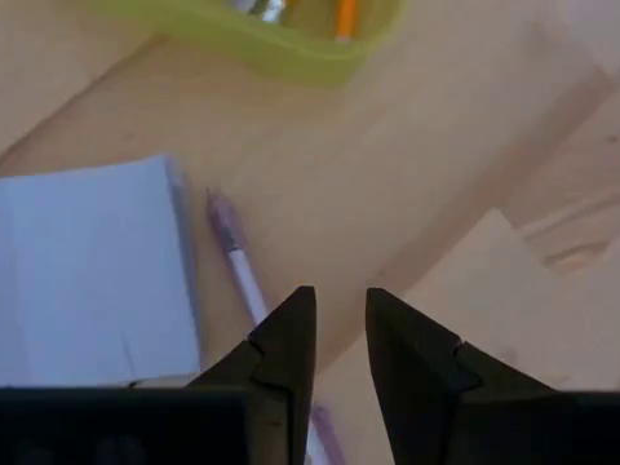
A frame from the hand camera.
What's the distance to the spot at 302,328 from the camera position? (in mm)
79 millimeters
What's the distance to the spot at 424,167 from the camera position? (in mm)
170 millimeters
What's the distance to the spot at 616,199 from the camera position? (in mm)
188 millimeters
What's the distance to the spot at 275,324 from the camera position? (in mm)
81 millimeters
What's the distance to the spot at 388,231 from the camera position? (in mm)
165 millimeters
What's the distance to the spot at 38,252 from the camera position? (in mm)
145 millimeters
